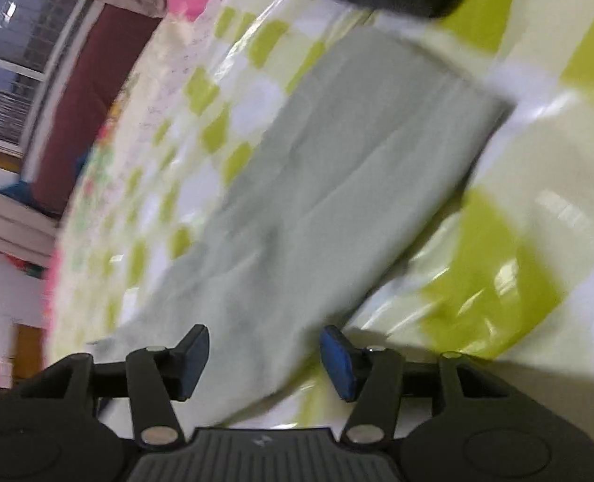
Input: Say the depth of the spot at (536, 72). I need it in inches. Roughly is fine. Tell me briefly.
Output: The spot at (536, 72) is at a depth of 4 in.
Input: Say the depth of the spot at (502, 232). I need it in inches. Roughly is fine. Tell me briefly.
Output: The spot at (502, 232) is at a depth of 5 in.
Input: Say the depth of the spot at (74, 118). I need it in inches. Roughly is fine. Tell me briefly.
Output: The spot at (74, 118) is at a depth of 71 in.
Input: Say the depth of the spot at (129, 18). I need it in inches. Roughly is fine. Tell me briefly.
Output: The spot at (129, 18) is at a depth of 62 in.
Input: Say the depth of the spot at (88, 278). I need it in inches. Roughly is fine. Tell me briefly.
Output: The spot at (88, 278) is at a depth of 25 in.
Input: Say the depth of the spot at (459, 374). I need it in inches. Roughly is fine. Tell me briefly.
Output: The spot at (459, 374) is at a depth of 3 in.
